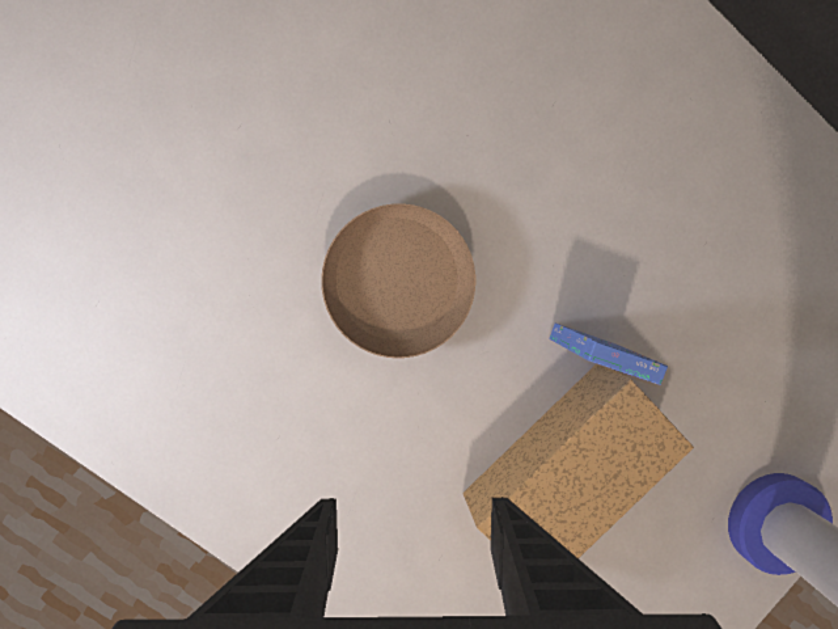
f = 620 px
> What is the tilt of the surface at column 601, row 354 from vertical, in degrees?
90 deg
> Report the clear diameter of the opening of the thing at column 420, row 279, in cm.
12 centimetres
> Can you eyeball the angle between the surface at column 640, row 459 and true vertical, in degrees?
90 deg
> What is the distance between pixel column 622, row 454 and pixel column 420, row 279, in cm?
21 centimetres
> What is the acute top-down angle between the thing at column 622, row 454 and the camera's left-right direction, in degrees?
44 deg
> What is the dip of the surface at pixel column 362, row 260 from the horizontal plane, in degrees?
0 deg
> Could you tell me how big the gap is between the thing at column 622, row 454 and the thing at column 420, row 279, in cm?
11 centimetres
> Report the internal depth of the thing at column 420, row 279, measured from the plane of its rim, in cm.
2 centimetres
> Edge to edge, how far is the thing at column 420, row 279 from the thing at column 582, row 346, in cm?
8 centimetres
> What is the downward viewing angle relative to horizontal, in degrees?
81 deg
